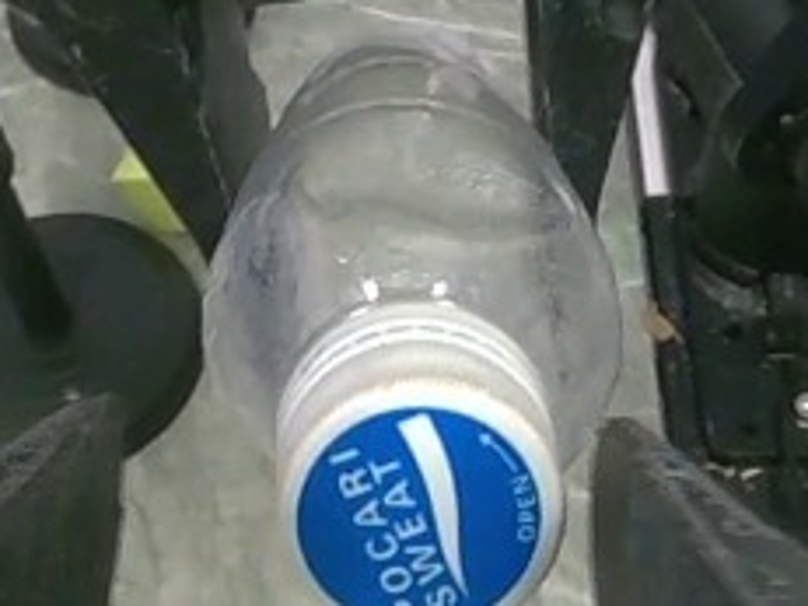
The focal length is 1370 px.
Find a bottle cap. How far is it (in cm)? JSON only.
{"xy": [421, 474], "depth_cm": 13.6}
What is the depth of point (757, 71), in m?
0.41
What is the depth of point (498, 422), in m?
0.14
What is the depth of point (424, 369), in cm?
13.7
